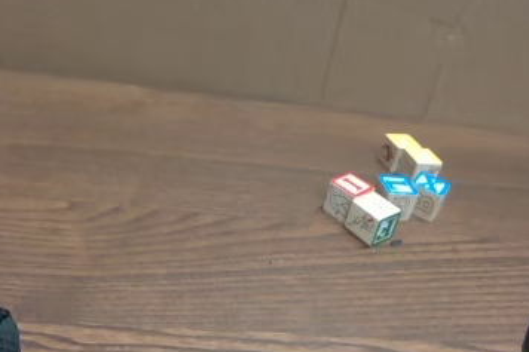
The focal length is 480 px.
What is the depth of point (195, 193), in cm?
42.0
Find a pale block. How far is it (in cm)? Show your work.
Pixel: (372, 222)
Edges: (351, 203), (393, 233)
Size in pixels = √((393 − 351)² + (233 − 203)²) = 52 px
Physical size ≈ 4.3 cm
Distance = focal length × physical size / size in pixels = 480 × 4.3 / 52 = 39.7 cm
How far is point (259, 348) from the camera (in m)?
0.29
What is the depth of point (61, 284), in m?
0.31
